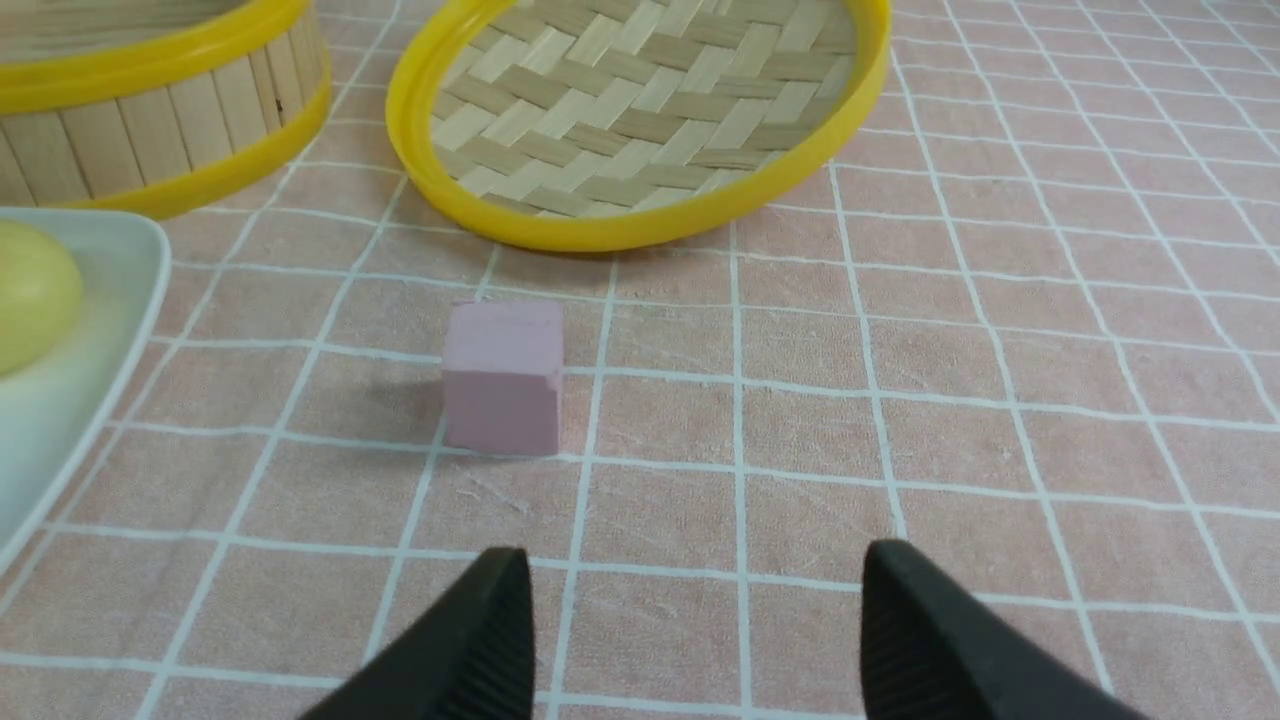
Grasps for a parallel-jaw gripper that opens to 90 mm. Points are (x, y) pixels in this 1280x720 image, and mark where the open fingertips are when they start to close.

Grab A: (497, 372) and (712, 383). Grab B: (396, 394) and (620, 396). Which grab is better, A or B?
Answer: B

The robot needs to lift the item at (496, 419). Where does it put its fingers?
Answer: [[421, 393], [597, 398]]

